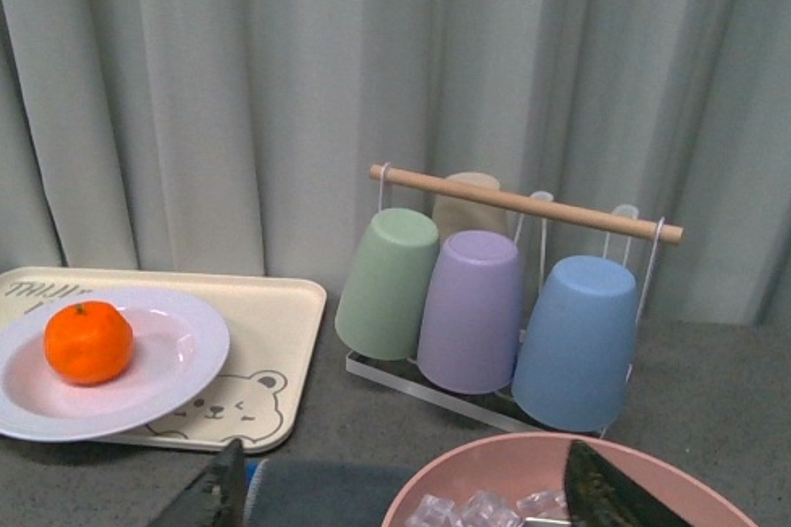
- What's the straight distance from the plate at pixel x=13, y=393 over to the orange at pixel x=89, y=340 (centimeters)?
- Approximately 7.3 cm
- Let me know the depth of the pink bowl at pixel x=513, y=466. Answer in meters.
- Approximately 0.380 m
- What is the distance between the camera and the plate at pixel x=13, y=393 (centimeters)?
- Approximately 52.9 cm
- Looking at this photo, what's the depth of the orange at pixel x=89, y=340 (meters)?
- Approximately 0.548 m
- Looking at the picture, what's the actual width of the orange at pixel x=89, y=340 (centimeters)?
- Approximately 7.2 cm
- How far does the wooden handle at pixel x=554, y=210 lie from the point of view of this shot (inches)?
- Approximately 19.4 in
